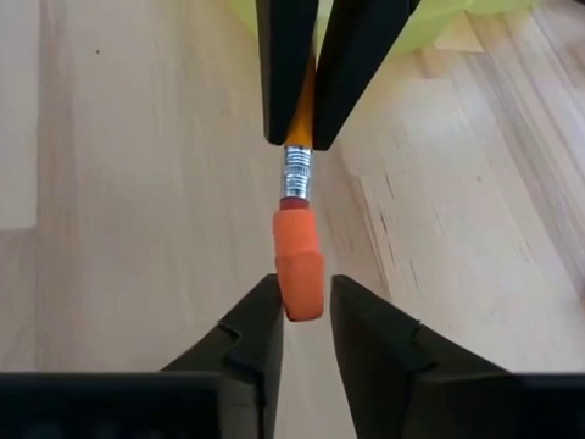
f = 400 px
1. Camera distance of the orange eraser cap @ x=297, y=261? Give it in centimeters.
9.0 cm
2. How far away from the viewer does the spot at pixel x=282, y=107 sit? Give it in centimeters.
9.4 cm
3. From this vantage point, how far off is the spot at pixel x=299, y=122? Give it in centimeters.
9.7 cm
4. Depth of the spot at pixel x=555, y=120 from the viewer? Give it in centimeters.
26.8 cm
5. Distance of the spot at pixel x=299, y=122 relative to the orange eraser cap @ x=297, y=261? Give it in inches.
1.3 in
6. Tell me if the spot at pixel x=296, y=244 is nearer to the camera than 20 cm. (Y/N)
Y
